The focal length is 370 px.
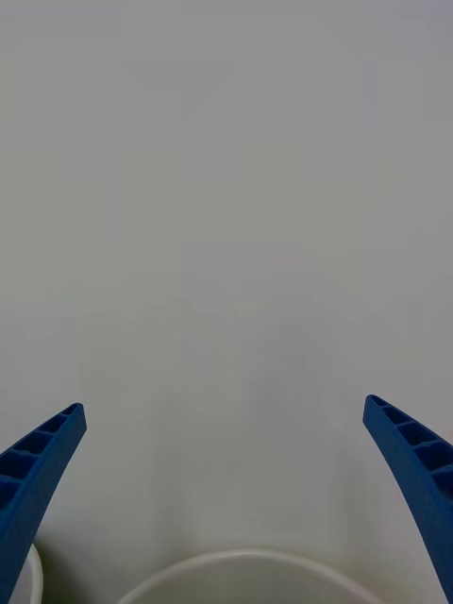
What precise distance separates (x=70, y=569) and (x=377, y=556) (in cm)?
21.7

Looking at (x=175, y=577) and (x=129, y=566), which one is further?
(x=129, y=566)

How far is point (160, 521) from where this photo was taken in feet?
0.823

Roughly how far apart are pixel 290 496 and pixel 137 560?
0.401ft

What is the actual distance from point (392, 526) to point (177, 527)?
0.452 ft

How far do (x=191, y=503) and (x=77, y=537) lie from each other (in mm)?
92

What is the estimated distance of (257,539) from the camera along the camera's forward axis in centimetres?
24.1

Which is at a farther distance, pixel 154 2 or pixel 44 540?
pixel 44 540

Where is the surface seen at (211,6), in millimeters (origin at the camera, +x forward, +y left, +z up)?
(218, 8, 177)

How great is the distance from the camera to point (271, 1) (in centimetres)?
21.3

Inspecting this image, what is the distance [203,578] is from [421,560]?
13.9cm

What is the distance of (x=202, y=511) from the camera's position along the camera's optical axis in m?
0.244

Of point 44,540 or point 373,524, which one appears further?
point 44,540

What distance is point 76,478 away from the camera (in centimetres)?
25.6

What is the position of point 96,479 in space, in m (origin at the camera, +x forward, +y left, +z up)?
(0.254, 0.089, -0.123)

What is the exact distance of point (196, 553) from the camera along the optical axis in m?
0.253

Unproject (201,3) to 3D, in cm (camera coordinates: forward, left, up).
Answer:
(21.8, 1.4, 17.9)

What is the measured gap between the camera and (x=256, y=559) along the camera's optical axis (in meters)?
0.240

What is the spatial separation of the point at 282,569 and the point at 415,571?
3.24 inches

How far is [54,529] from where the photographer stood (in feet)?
0.873

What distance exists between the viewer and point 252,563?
23.9cm
